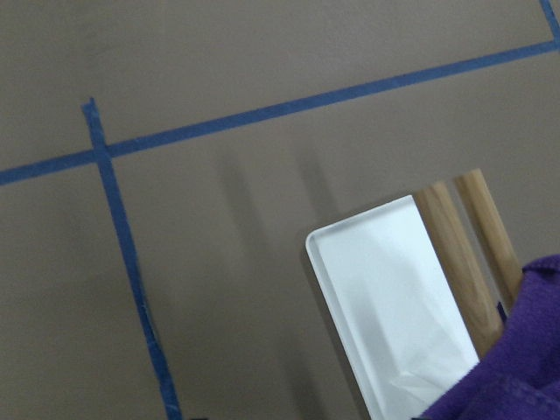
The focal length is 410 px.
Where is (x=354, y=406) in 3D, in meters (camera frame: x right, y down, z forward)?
(0.054, 0.141, 0.296)

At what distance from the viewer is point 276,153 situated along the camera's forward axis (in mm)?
314

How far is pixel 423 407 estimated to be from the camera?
302 millimetres

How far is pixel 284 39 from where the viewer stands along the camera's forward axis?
0.33 metres

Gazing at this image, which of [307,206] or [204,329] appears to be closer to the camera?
[204,329]

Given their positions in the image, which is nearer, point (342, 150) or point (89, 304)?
point (89, 304)

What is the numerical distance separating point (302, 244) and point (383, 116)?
0.12m

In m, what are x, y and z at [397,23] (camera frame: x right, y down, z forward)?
(0.099, -0.160, 0.343)

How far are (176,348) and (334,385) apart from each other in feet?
0.38

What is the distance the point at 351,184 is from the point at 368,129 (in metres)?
0.05

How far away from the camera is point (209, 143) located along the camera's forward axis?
307 mm

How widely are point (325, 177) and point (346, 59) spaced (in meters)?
0.10

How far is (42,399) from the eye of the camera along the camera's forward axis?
26.9 cm

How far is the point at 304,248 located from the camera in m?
0.31

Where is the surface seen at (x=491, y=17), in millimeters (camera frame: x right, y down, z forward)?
(186, -172, 357)

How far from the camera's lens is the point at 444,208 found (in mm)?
181

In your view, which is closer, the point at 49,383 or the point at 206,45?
the point at 49,383

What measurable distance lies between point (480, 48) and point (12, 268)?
0.41 metres

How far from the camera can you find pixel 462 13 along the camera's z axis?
0.35m

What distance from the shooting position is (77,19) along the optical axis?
305 millimetres

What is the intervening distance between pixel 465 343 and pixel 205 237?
8.45 inches
